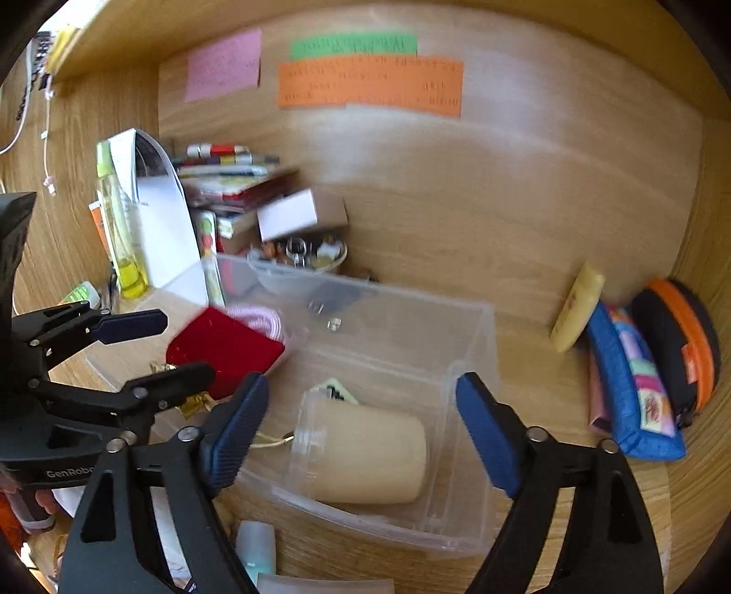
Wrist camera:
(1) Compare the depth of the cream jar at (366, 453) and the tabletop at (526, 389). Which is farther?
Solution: I think the tabletop.
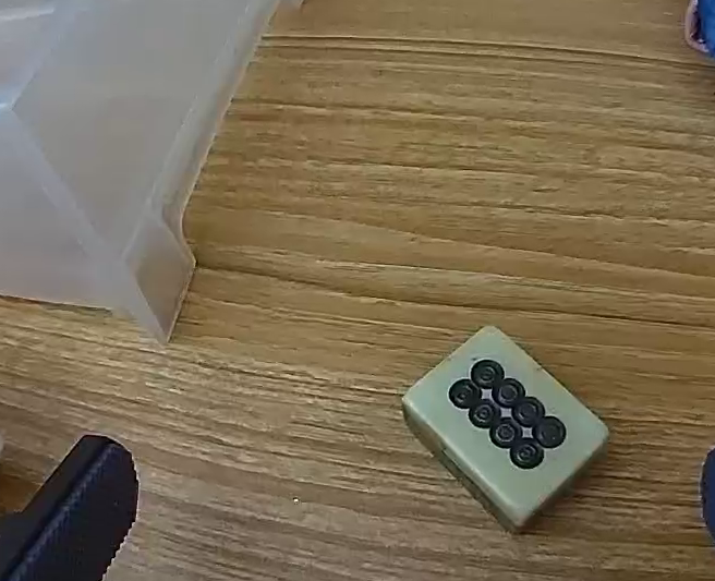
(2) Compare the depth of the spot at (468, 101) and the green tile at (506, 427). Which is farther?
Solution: I think the spot at (468, 101).
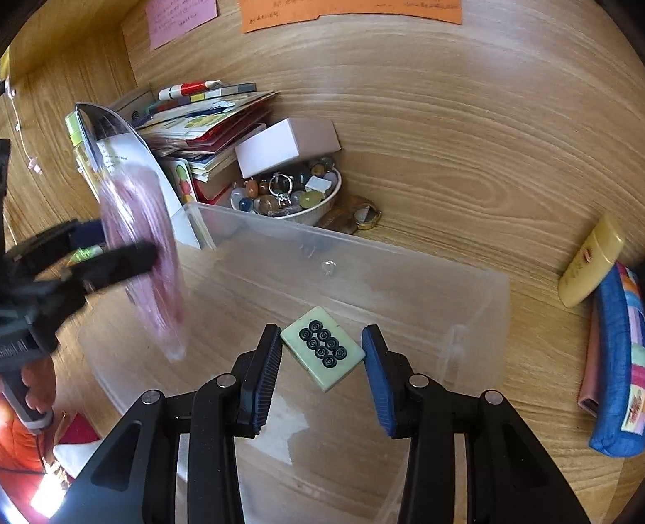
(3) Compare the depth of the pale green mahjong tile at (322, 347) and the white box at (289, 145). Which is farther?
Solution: I think the white box.
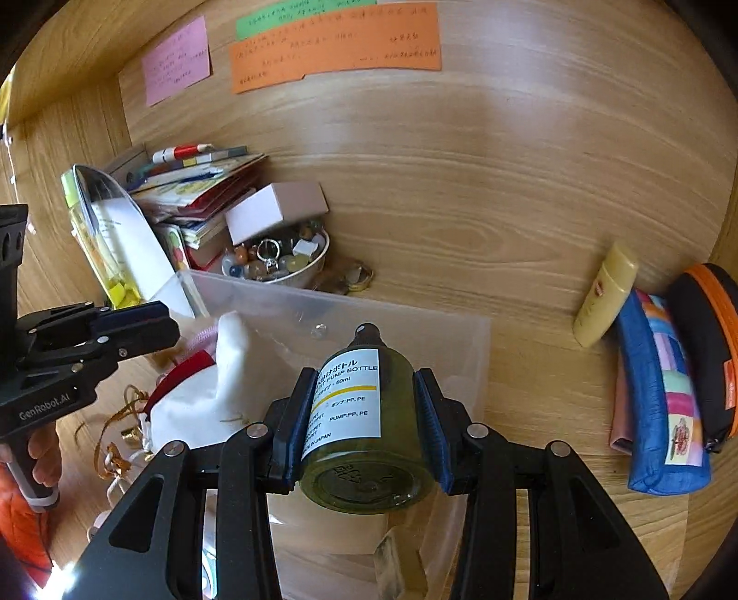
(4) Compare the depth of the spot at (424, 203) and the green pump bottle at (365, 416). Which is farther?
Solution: I think the spot at (424, 203).
